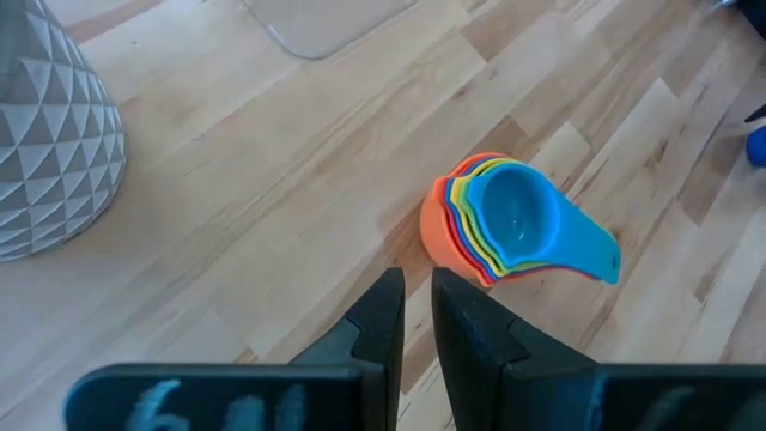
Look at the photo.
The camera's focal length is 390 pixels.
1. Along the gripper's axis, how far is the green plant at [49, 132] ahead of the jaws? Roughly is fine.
Approximately 5 cm.
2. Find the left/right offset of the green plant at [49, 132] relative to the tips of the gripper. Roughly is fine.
Left by 14 cm.
